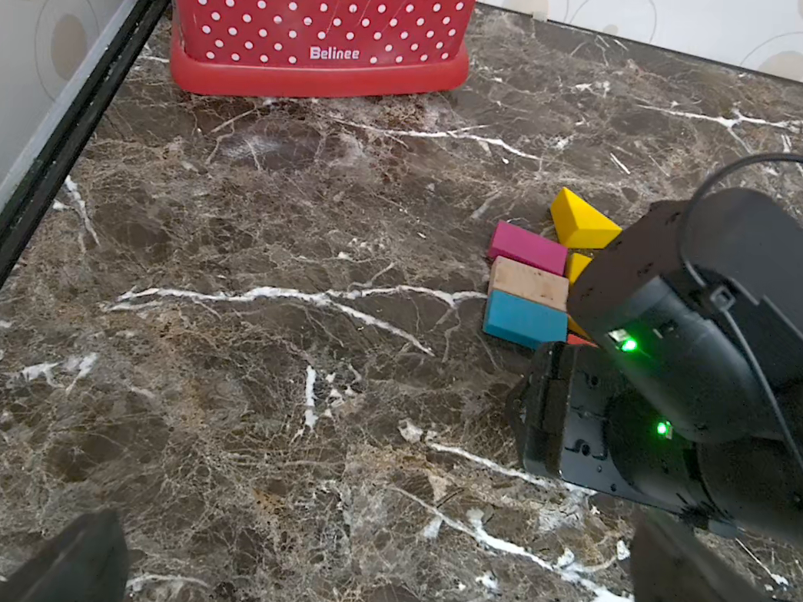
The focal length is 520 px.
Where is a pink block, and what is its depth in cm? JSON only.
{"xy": [525, 246], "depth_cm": 42.0}
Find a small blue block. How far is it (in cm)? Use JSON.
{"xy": [519, 320], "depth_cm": 38.6}
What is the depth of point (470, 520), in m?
0.33
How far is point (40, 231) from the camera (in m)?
0.38
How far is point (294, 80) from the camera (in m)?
0.46
